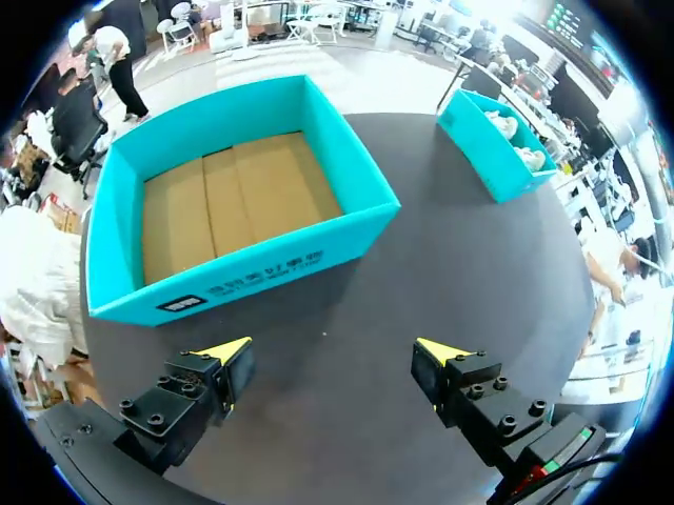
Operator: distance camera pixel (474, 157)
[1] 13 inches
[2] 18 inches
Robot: 2
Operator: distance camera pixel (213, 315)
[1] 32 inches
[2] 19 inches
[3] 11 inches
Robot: 3
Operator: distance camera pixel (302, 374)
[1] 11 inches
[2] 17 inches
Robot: 1
